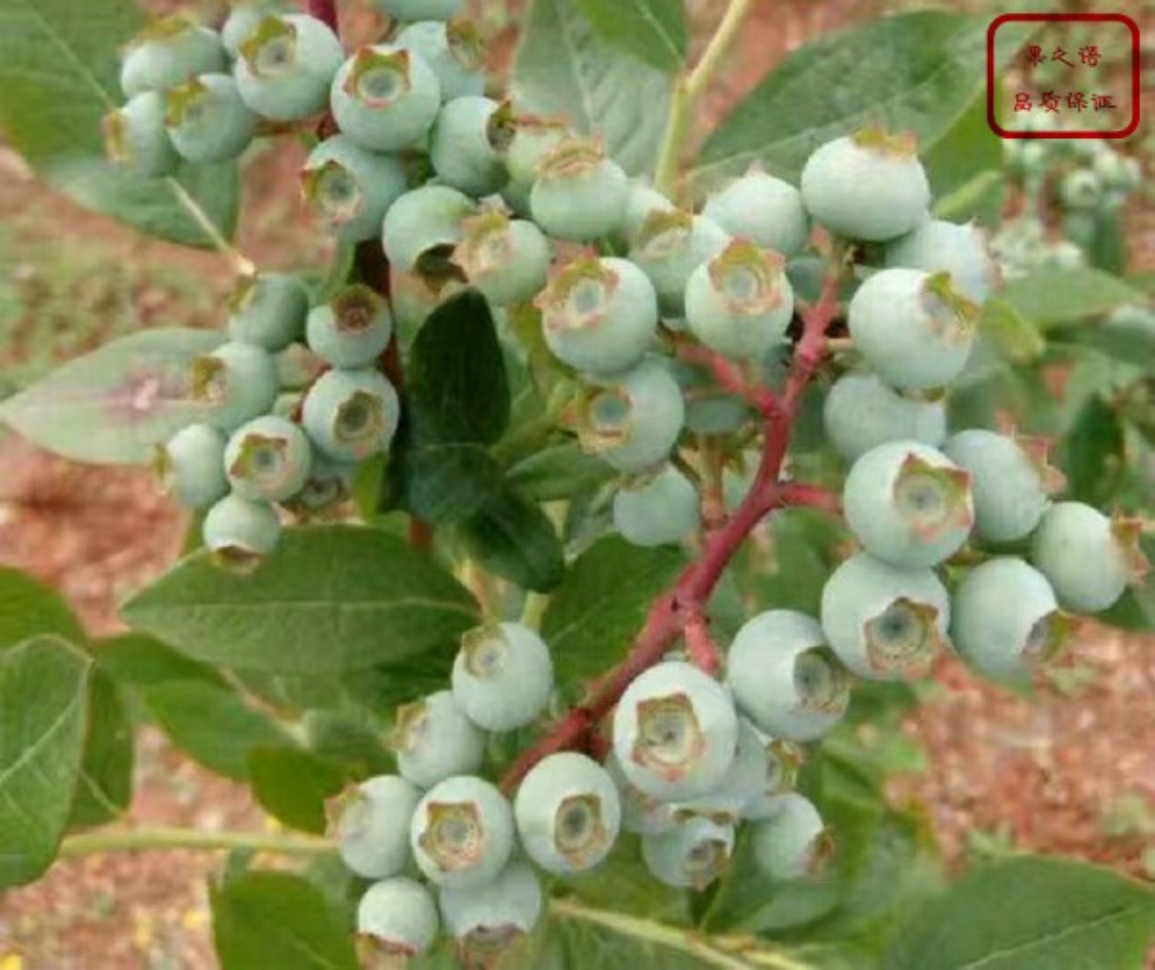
Prompt: What depth does the camera see the reddish-pink branch at?
Response: About 278 millimeters.

Prompt: What depth does the camera see the surface at (x=971, y=449) at?
Response: About 266 millimeters.

Prompt: What depth does the camera see the green leaf at (x=308, y=603) at?
Response: About 336 millimeters.

